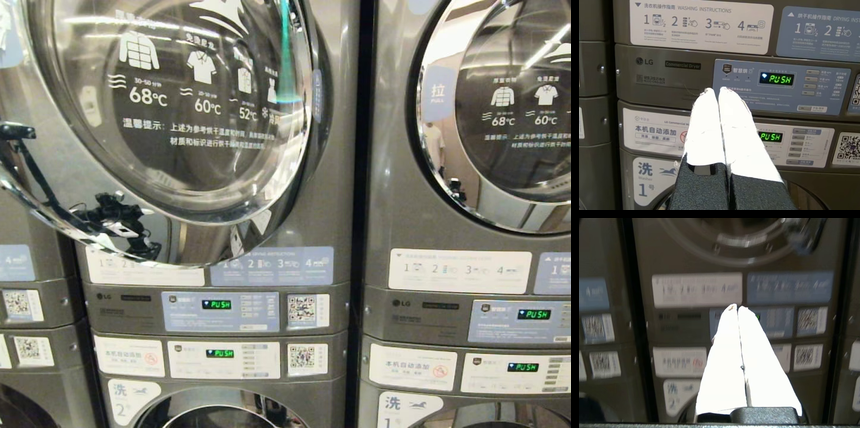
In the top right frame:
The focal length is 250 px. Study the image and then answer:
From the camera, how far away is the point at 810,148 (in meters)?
0.602

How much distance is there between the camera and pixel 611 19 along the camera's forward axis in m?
0.566

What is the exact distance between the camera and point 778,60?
52.5 centimetres

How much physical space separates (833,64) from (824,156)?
21.9cm

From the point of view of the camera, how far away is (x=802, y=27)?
50.6 centimetres

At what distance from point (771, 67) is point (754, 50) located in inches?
2.03

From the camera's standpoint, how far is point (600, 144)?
63.5cm

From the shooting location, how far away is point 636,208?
67.1cm

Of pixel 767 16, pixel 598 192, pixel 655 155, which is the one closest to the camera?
pixel 767 16

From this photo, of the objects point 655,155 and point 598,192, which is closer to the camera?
point 655,155

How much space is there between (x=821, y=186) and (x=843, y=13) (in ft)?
1.333

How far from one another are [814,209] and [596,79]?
64.6cm

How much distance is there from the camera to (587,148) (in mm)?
623

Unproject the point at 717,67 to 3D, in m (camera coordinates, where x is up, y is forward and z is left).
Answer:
(0.079, 0.529, 0.004)

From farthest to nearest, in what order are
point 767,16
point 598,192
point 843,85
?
point 598,192 > point 843,85 > point 767,16

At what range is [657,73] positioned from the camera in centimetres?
54.0

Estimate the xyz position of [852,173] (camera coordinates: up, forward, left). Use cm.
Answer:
(-16.8, 64.5, -32.4)

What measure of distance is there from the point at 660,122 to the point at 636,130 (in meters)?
0.066

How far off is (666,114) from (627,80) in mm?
115

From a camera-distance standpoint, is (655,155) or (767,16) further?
(655,155)

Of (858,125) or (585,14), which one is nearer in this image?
(585,14)

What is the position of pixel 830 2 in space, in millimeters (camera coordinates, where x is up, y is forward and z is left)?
(194, 494, -206)

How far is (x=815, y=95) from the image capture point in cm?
55.5
